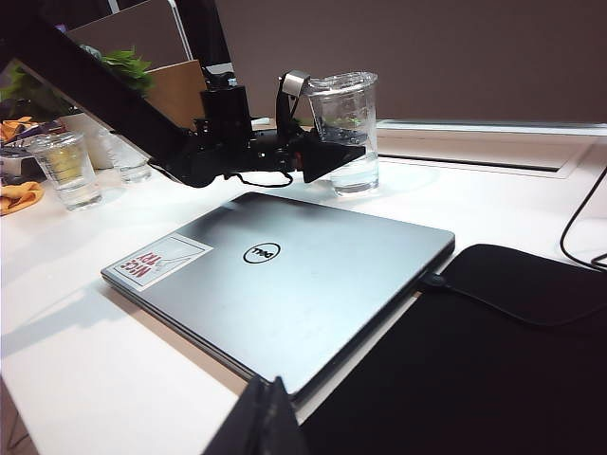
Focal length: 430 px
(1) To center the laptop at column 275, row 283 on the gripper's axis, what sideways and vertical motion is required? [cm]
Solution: 2.7cm to the left, 17.3cm down
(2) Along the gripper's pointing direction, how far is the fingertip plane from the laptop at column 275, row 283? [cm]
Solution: 25.1cm
